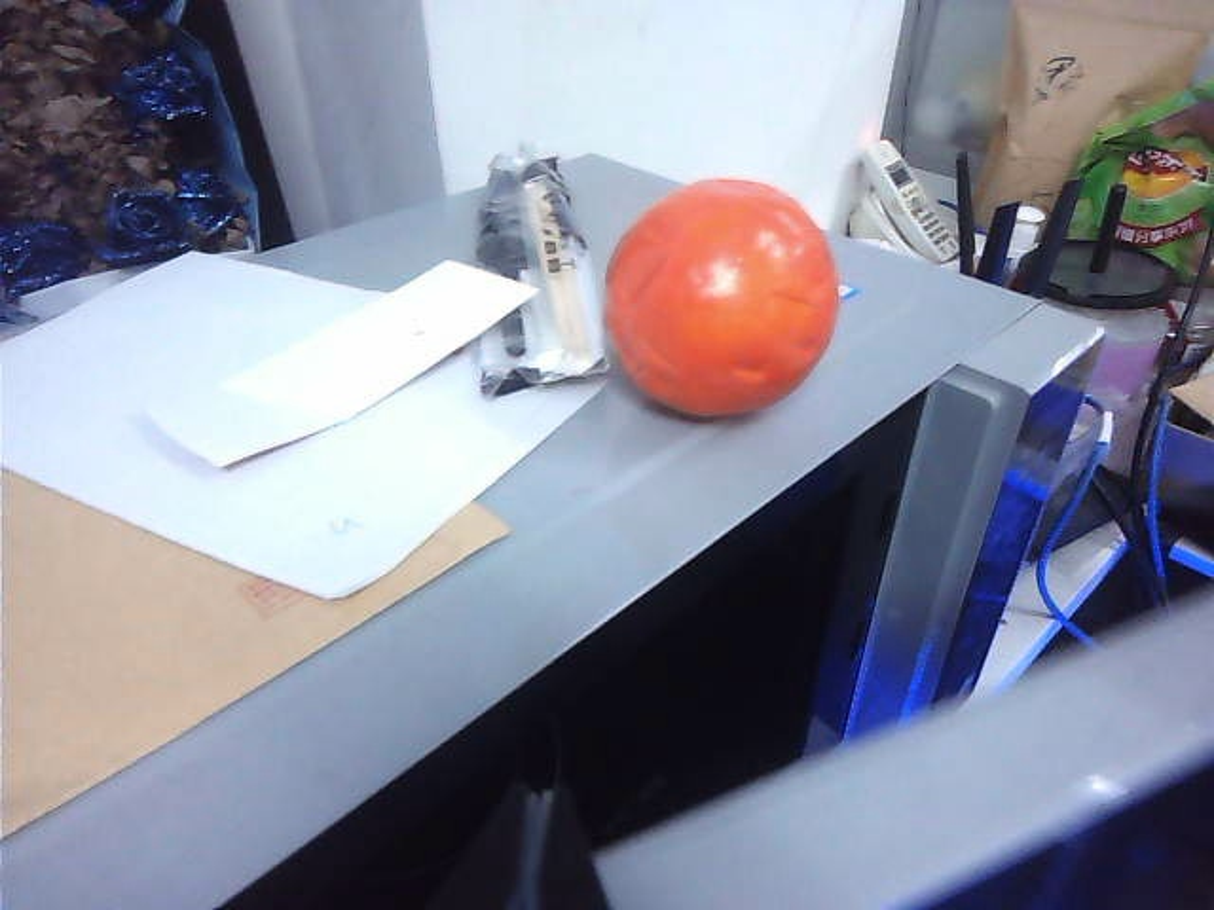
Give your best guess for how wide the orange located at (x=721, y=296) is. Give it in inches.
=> Probably around 2.9 in.
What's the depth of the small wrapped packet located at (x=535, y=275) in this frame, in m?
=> Maybe 0.362 m.
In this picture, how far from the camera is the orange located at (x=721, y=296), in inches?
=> Close to 9.9 in.
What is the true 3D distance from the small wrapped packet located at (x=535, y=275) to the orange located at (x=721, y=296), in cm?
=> Looks like 13.2 cm.
